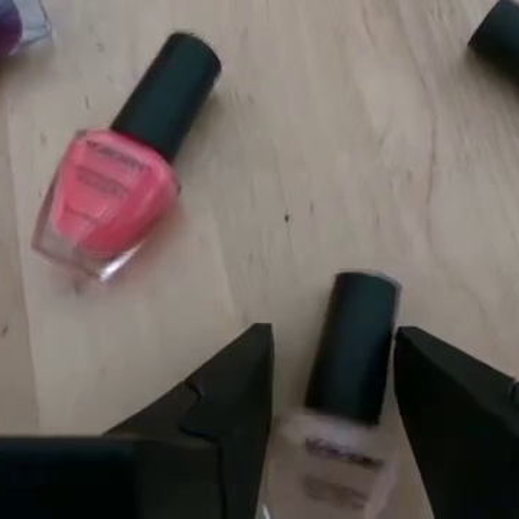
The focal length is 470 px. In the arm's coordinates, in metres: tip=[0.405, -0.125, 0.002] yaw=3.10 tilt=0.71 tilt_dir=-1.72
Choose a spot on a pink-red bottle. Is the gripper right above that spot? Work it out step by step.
Pink-red bottle: pixel (114, 189)
Where the gripper would land: (331, 341)
Error right in the picture ~ -0.048 m
Error up in the picture ~ 0.027 m
Picture right, in the arm's axes = (cos(yaw), sin(yaw)) = (cos(3.10), sin(3.10)) = (-0.999, 0.042)
Picture up, in the arm's axes = (-sin(yaw), cos(yaw)) = (-0.042, -0.999)
Move = error right * picture right + error up * picture up = -0.048 * (-0.999, 0.042) + 0.027 * (-0.042, -0.999) = (0.047, -0.029) m
New position = tip + move = (0.405, -0.125) + (0.047, -0.029) = (0.452, -0.154) m
Length of the move = sqrt(0.047**2 + (-0.029)**2) = 0.055 m
Lined up (within 0.02 m)? 0.055 >= 0.02, so no
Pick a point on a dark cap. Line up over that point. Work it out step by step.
Dark cap: pixel (345, 395)
Where the gripper would land: (331, 341)
Error right in the picture ~ 0.001 m
Error up in the picture ~ -0.013 m
Picture right, in the arm's axes = (cos(yaw), sin(yaw)) = (cos(3.10), sin(3.10)) = (-0.999, 0.042)
Picture up, in the arm's axes = (-sin(yaw), cos(yaw)) = (-0.042, -0.999)
Move = error right * picture right + error up * picture up = 0.001 * (-0.999, 0.042) + (-0.013) * (-0.042, -0.999) = (0.000, 0.013) m
New position = tip + move = (0.405, -0.125) + (0.000, 0.013) = (0.405, -0.112) m
Length of the move = sqrt(0.000**2 + 0.013**2) = 0.013 m
Already lined up (within 0.02 m)? 0.013 < 0.02, so yes
